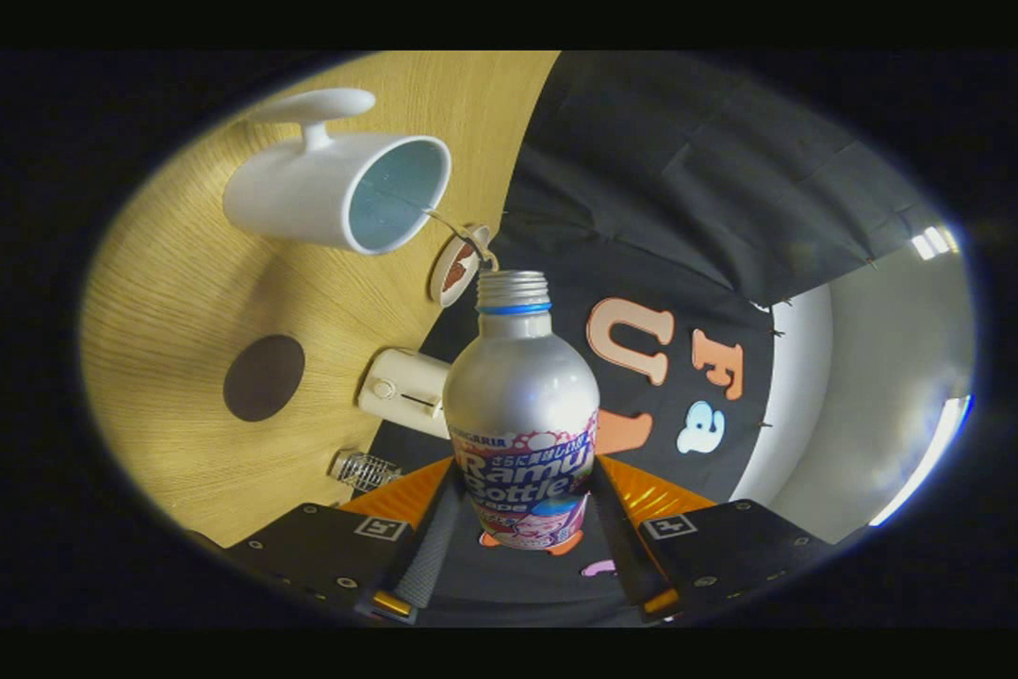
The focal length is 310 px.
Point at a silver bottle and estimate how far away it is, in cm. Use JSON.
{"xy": [520, 389], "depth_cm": 10.2}
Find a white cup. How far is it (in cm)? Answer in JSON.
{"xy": [336, 191], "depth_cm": 7.8}
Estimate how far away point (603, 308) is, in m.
0.830
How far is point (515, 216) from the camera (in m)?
0.812
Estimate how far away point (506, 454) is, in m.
0.106
